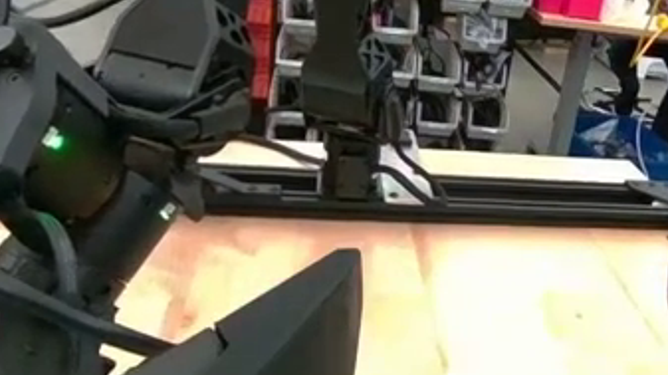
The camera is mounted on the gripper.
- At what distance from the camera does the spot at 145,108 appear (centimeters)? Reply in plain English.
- Measured from the camera, the spot at 145,108 is 32.2 cm away.
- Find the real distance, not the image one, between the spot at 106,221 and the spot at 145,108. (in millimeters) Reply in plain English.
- Straight-line distance, the spot at 106,221 to the spot at 145,108: 55 mm.
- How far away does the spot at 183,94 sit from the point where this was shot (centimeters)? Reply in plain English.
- In this image, the depth of the spot at 183,94 is roughly 32.2 cm.
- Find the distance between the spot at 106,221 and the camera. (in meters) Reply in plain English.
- The spot at 106,221 has a depth from the camera of 0.315 m.
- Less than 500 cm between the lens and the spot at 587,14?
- Yes
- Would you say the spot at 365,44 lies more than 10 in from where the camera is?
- Yes
